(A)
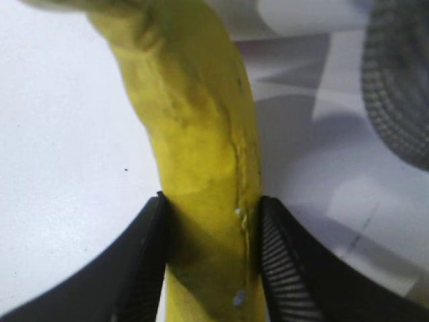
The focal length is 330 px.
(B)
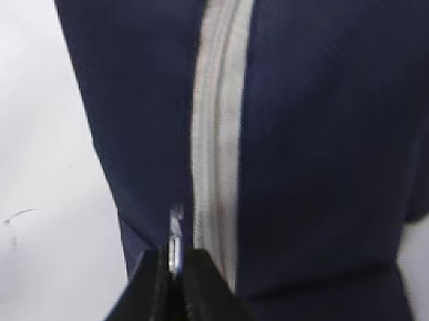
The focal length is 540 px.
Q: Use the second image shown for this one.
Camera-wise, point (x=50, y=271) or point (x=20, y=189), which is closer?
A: Point (x=50, y=271).
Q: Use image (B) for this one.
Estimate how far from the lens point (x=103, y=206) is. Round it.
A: 0.33 m.
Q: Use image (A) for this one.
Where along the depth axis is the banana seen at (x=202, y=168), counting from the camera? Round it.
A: 0.10 m.
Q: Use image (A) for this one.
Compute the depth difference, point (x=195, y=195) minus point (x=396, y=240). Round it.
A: -0.04 m.
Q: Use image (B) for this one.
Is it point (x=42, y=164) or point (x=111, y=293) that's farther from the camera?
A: Point (x=42, y=164).
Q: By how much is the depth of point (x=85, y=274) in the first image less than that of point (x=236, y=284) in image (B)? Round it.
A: 0.08 m.
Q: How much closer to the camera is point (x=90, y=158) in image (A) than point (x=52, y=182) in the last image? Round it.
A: 0.20 m.
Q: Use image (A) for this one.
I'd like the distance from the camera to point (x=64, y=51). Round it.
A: 0.16 m.
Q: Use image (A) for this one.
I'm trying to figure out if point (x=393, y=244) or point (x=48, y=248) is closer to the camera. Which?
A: Point (x=393, y=244).
